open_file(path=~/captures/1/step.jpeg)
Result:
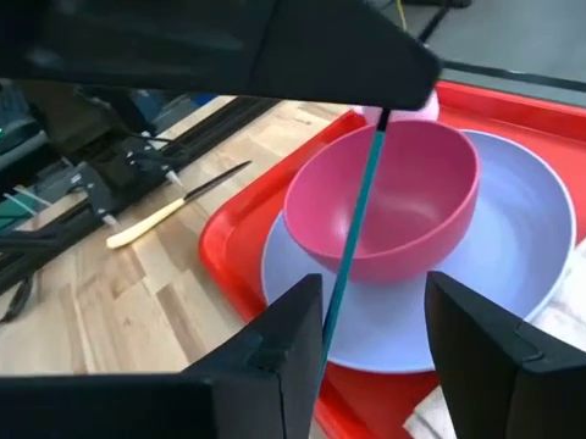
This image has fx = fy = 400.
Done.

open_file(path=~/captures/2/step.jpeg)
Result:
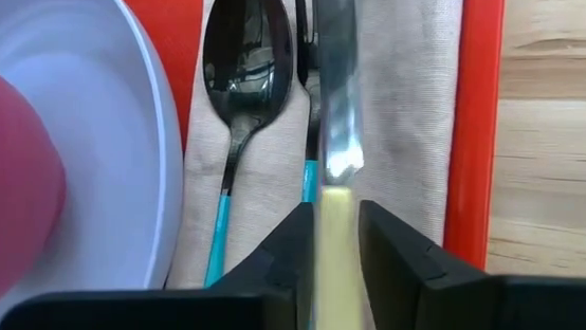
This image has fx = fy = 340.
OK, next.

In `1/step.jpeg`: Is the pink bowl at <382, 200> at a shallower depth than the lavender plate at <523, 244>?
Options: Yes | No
No
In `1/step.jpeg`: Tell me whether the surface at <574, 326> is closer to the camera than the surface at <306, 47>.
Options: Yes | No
No
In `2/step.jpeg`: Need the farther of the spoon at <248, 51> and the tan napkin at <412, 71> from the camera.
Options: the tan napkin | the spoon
the spoon
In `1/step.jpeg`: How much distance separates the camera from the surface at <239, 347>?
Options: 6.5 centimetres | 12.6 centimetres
6.5 centimetres
